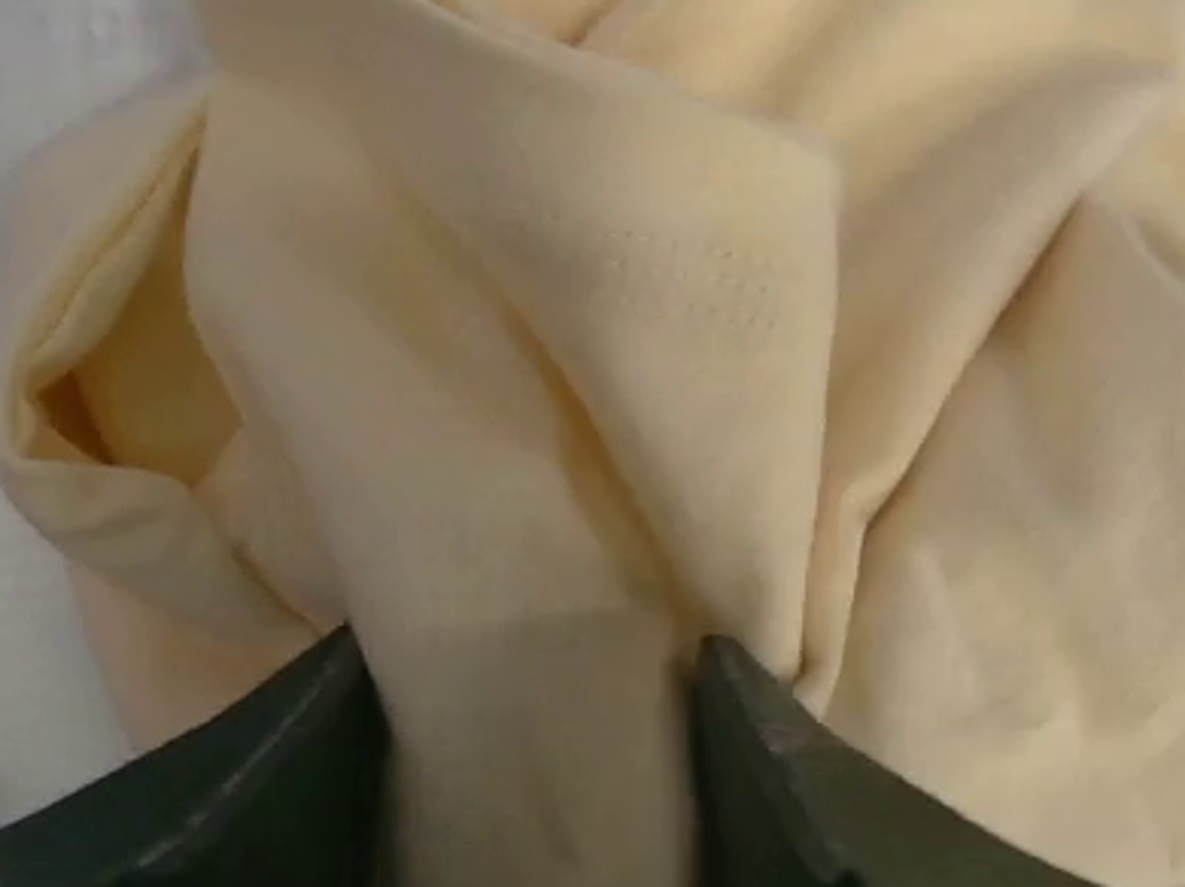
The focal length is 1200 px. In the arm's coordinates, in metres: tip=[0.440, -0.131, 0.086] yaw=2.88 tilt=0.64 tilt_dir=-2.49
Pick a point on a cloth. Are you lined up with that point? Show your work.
Cloth: pixel (812, 293)
Spot straight below the gripper: (540, 655)
Error right in the image ≈ 0.027 m
Error up in the image ≈ 0.046 m
Image right, in the arm's axes = (cos(yaw), sin(yaw)) = (cos(2.88), sin(2.88)) = (-0.966, 0.259)
Image up, in the arm's axes = (-sin(yaw), cos(yaw)) = (-0.259, -0.966)
Move = error right × image right + error up × image up = 0.027 × (-0.966, 0.259) + 0.046 × (-0.259, -0.966) = (-0.038, -0.037) m
Target = tip + move = (0.440, -0.131) + (-0.038, -0.037) = (0.402, -0.168) m
Length of the move = √((-0.038)² + (-0.037)²) = 0.053 m
Lined up (within 0.02 m)? 0.053 ≥ 0.02, so no
